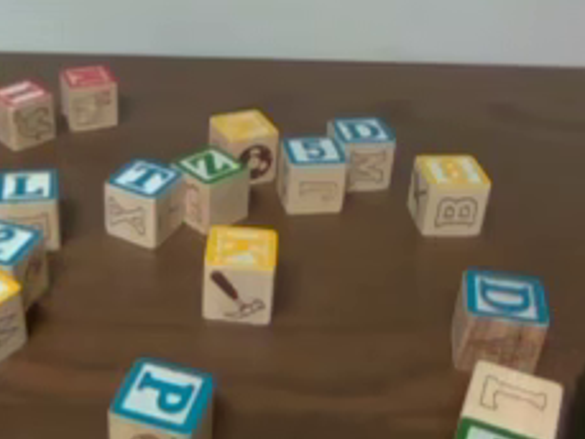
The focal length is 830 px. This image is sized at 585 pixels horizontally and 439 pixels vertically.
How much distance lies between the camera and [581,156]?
52.8cm

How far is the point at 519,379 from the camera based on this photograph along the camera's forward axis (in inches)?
12.30

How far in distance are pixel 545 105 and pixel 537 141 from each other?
0.179ft

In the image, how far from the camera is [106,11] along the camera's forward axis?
0.589 m

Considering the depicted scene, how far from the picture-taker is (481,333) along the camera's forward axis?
345mm

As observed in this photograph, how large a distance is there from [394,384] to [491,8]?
356 millimetres

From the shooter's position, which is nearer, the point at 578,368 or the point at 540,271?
the point at 578,368

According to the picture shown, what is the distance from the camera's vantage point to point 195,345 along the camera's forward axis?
35.3cm

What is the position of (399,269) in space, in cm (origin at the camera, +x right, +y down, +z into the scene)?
(4.9, 2.3, 41.4)

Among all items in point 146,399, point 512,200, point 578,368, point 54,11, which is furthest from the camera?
point 54,11

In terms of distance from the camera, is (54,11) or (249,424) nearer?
(249,424)

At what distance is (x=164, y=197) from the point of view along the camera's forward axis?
39.8 cm

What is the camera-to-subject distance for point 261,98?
0.563m

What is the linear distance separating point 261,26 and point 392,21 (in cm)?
9.3

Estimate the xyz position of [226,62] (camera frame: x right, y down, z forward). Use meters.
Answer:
(-0.050, -0.116, 0.609)

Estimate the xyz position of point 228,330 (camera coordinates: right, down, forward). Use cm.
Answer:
(-2.9, 4.8, 36.4)

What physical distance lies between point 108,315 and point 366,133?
0.179 meters

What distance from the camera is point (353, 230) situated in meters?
0.438

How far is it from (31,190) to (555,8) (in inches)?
16.06

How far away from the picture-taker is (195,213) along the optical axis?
419 mm

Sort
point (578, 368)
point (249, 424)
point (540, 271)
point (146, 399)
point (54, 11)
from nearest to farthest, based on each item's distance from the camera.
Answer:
point (146, 399)
point (249, 424)
point (578, 368)
point (540, 271)
point (54, 11)

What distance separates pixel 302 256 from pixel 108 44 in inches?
10.96

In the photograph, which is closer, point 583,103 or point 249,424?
point 249,424
